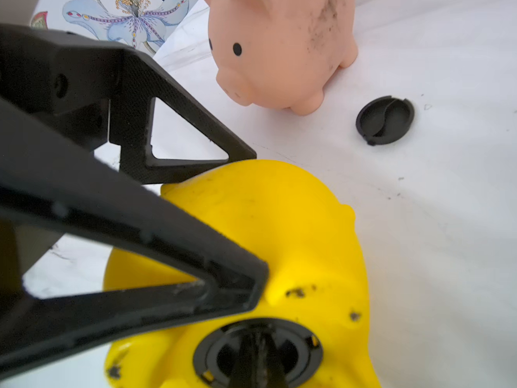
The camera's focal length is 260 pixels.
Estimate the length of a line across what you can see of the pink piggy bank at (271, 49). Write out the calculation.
Real span ≈ 12.1 cm
Edge pixels: (211, 49), (358, 49)
Span in pixels = 358 − 211 = 147 px
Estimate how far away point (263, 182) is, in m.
0.090
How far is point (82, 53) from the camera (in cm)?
8.9
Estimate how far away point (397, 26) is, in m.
0.214
